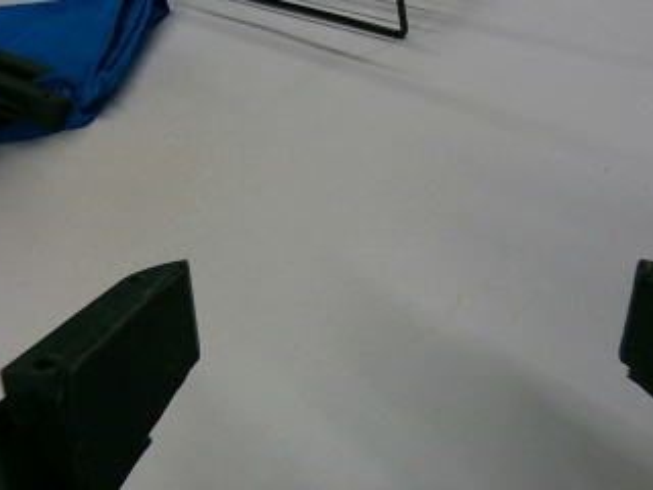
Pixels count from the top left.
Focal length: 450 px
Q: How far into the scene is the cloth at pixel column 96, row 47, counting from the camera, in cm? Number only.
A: 30.6
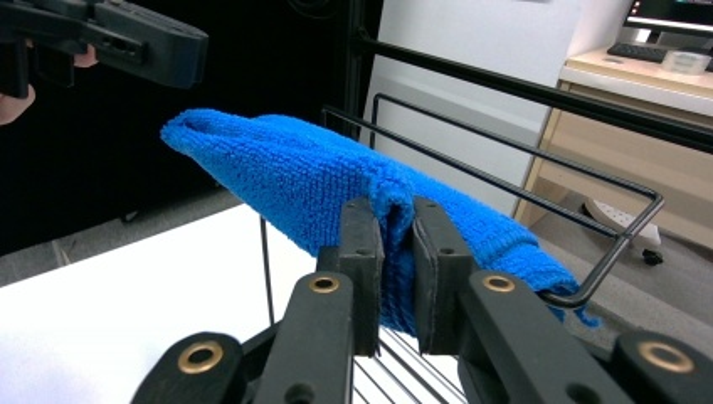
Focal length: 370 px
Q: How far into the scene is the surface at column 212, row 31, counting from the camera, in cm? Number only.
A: 123.5
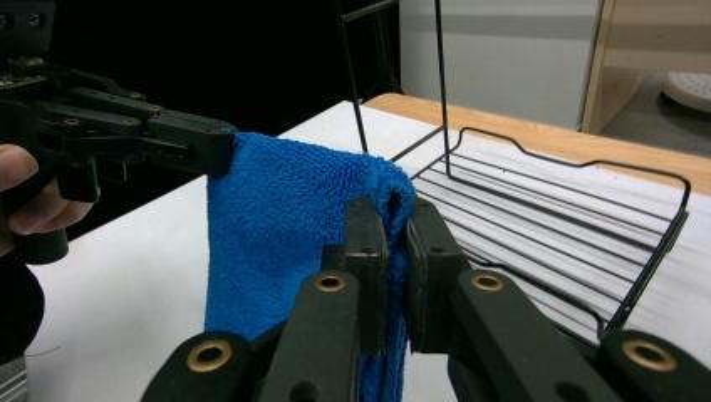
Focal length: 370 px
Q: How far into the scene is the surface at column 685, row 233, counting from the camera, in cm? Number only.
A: 28.1
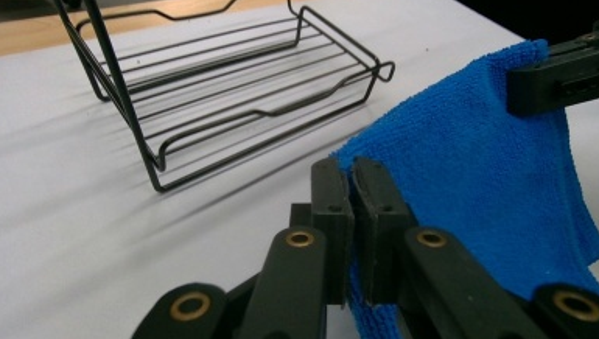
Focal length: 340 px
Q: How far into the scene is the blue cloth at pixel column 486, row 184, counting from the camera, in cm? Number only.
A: 16.1
